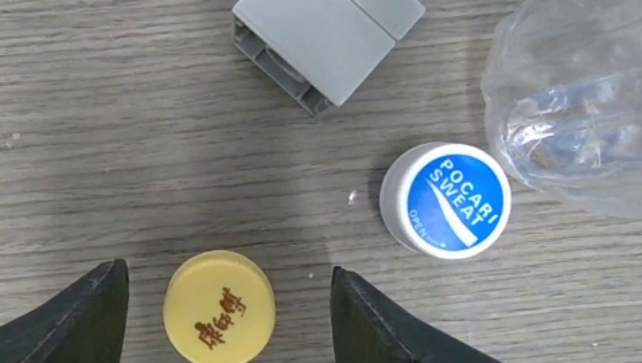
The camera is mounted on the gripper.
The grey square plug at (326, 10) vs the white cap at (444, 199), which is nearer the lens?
The grey square plug

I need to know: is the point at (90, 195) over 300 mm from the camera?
No

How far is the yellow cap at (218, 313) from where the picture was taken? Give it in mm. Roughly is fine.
About 145 mm

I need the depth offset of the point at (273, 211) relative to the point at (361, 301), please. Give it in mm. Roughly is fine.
About 42 mm

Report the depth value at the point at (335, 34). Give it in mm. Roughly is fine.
About 129 mm

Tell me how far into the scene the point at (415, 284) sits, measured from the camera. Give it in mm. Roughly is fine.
About 165 mm

